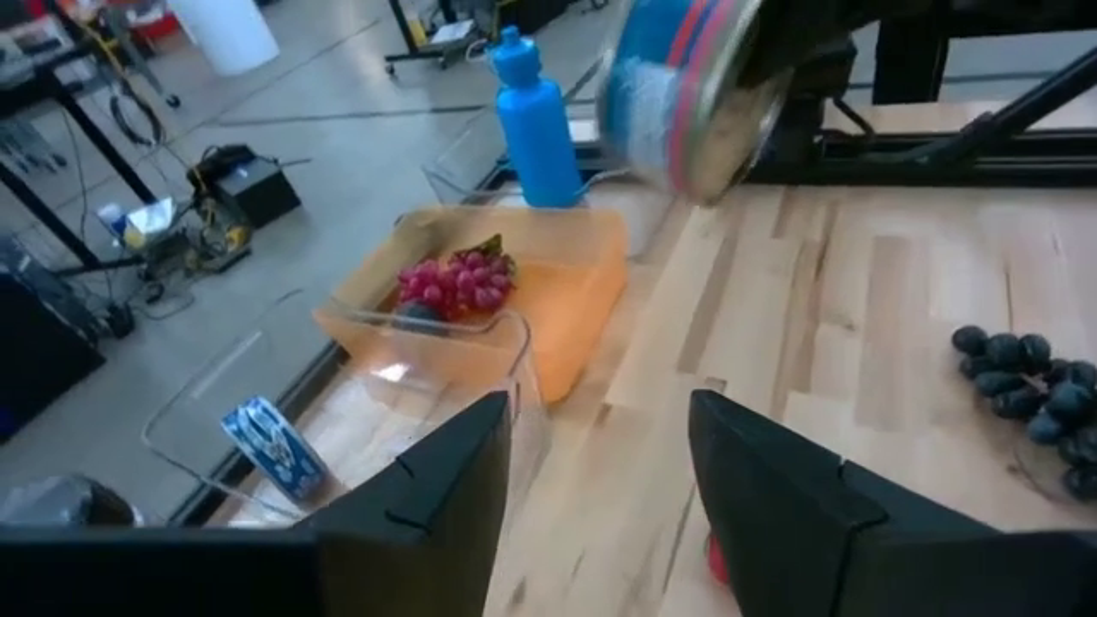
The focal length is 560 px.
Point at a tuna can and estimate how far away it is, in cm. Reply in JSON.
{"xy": [669, 62], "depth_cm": 20.3}
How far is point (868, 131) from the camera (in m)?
0.59
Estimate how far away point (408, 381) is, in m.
0.51
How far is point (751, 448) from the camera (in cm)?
8.0
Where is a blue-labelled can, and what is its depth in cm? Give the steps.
Position in the image: (271, 444)
Edges: (237, 406), (316, 491)
Apparent size = √((316 - 237)² + (491 - 406)²) = 116 px
Actual size ≈ 8.6 cm
Depth = focal length · actual size / apparent size = 560 · 8.6 / 116 = 41.5 cm
